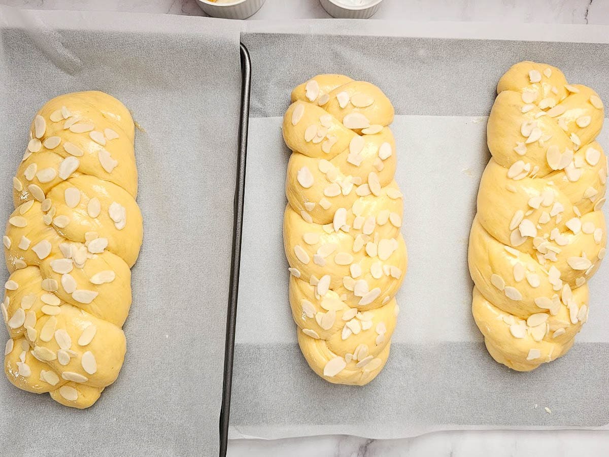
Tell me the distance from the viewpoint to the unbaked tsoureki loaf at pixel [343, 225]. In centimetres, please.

Roughly 61.1 cm.

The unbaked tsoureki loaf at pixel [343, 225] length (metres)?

Roughly 0.270 m.

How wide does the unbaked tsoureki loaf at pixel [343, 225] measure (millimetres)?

Roughly 101 mm.

